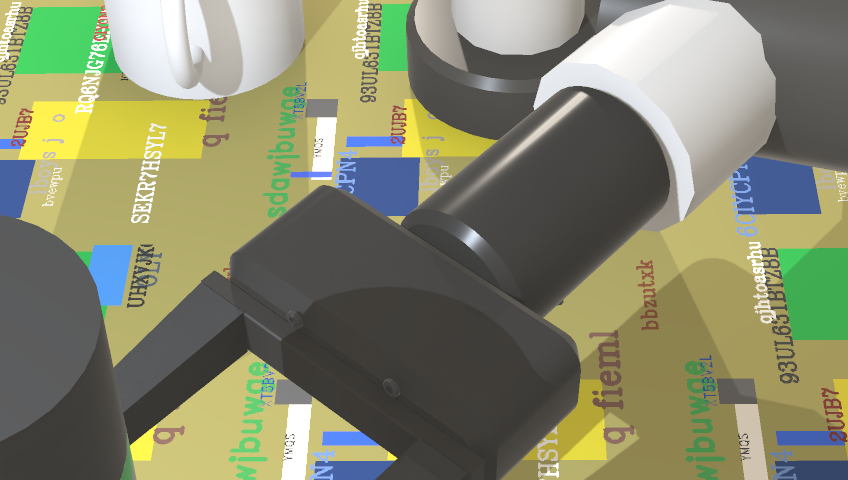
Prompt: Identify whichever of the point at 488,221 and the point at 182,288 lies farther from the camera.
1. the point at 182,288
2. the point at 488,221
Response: 1. the point at 182,288

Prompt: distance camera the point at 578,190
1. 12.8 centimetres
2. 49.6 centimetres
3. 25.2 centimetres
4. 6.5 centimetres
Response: 2. 49.6 centimetres

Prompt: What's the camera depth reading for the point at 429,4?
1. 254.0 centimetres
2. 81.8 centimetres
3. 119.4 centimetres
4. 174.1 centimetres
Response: 2. 81.8 centimetres

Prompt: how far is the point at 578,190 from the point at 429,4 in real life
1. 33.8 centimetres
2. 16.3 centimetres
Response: 1. 33.8 centimetres

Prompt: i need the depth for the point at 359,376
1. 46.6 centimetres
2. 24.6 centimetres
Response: 1. 46.6 centimetres

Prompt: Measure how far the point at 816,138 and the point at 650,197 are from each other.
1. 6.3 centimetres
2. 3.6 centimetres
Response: 1. 6.3 centimetres

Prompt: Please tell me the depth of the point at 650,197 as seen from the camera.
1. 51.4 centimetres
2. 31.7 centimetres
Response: 1. 51.4 centimetres

